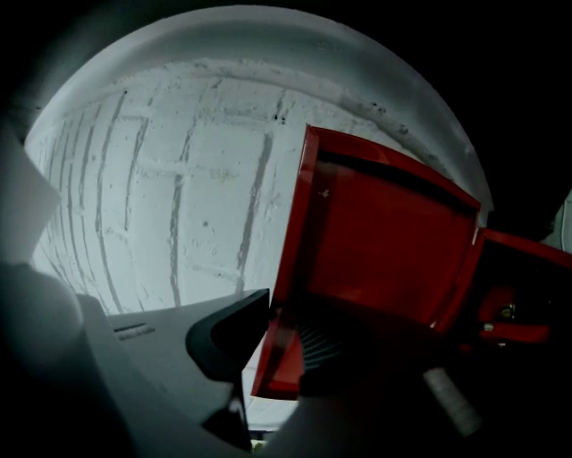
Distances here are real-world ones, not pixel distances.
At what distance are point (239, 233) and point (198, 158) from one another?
0.200 ft

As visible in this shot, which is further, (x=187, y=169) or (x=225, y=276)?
(x=225, y=276)

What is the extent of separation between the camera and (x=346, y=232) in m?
0.10

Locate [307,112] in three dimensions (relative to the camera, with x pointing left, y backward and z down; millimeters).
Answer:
(-14, -74, -77)

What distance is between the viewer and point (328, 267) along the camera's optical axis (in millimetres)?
101

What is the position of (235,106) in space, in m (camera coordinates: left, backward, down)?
(0.035, -0.070, -0.081)

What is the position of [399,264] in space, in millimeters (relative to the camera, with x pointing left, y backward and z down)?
(-97, -95, 32)

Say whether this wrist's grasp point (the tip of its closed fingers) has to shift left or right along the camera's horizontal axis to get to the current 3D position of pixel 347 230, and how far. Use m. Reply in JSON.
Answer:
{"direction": "right", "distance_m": 0.053}

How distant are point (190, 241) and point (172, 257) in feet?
0.09

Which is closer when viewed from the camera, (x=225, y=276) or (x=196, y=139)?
(x=196, y=139)

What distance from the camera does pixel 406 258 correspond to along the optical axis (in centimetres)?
9.4

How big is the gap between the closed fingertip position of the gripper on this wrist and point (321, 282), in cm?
3.6

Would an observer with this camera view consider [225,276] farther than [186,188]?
Yes

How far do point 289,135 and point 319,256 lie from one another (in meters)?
0.09

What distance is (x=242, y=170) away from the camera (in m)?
0.08

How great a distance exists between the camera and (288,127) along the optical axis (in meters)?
0.08

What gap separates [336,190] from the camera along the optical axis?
0.10 metres

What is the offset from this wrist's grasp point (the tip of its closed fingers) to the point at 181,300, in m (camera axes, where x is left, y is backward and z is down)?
(0.101, -0.001, 0.022)

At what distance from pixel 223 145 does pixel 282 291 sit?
0.11 m

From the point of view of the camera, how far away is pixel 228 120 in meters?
0.07

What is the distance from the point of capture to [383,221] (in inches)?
3.74

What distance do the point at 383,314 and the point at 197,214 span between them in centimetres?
18.3

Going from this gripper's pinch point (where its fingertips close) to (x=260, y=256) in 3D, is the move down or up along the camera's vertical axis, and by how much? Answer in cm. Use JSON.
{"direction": "up", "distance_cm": 3.1}

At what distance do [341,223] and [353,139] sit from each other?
0.209ft

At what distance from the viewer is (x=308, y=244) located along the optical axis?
0.323 feet
